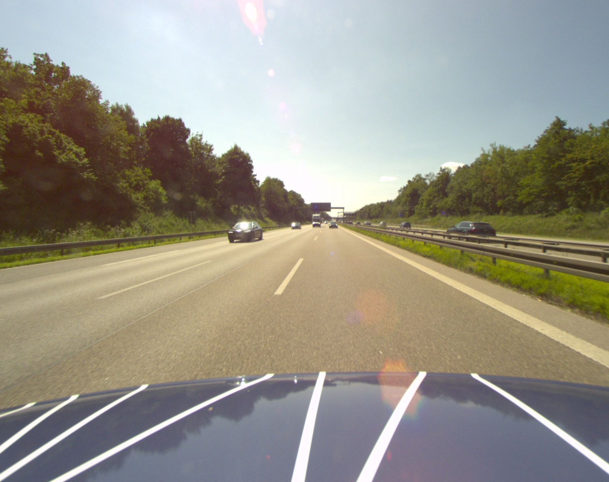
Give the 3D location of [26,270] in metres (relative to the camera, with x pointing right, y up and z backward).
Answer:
(-10.90, -1.14, -12.53)

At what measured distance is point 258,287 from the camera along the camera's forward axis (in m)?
7.78

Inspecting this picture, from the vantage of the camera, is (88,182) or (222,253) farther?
(88,182)

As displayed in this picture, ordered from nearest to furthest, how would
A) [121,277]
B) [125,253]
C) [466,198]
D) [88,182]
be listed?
1. [121,277]
2. [125,253]
3. [88,182]
4. [466,198]

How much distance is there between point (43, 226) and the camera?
19726 mm

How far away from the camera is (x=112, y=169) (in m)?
31.3

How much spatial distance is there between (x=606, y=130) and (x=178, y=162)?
59.7 metres

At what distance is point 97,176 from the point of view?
1101 inches

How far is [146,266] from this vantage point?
1248 centimetres

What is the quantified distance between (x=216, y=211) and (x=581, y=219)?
51.0 meters

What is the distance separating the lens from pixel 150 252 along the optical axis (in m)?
18.8

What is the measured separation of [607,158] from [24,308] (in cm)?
5745

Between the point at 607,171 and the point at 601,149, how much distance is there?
6560 mm

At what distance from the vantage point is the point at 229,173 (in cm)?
5574

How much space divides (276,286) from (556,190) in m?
47.5

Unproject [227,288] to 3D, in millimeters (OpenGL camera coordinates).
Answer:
(-1917, -1193, -7736)

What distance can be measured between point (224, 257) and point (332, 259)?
215 inches

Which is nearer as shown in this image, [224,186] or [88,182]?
[88,182]

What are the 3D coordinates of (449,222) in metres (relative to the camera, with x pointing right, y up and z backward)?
(32.52, 4.07, -63.66)

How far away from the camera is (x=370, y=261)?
37.3 ft

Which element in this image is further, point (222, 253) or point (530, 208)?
point (530, 208)

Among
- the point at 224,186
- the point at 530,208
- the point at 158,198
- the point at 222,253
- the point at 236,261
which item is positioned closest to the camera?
the point at 236,261

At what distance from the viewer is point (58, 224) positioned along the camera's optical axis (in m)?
22.2
